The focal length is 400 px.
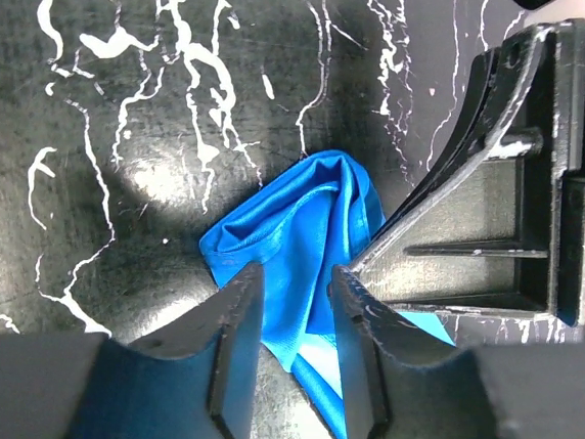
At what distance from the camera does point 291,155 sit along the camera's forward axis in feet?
0.599

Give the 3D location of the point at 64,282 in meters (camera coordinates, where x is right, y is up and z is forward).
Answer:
(-0.082, -0.023, 0.144)

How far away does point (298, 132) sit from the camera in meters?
0.182

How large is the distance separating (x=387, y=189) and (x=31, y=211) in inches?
6.32

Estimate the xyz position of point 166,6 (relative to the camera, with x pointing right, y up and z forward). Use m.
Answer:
(-0.046, 0.078, 0.147)

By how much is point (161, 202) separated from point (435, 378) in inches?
5.35

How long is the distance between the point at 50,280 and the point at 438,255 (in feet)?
0.463

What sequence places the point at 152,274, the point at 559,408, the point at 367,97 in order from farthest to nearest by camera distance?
the point at 367,97
the point at 152,274
the point at 559,408

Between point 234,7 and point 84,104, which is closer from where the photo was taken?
point 84,104

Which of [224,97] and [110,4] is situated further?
[224,97]

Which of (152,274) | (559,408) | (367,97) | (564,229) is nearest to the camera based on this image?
(559,408)

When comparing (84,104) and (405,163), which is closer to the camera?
(84,104)

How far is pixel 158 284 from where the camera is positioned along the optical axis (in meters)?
0.161

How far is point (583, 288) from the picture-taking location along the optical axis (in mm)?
126

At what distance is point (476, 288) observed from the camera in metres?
0.153

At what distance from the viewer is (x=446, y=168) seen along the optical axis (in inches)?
5.94

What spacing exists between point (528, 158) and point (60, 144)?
0.163 metres

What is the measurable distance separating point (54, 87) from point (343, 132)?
0.120 m

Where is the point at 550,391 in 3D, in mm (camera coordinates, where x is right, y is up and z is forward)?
(21, -14, 32)

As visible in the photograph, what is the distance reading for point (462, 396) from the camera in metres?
0.034

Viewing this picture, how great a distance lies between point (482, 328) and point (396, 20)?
0.215 m

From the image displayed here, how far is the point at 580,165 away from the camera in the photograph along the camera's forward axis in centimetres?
12.9

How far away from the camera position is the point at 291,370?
0.647 ft
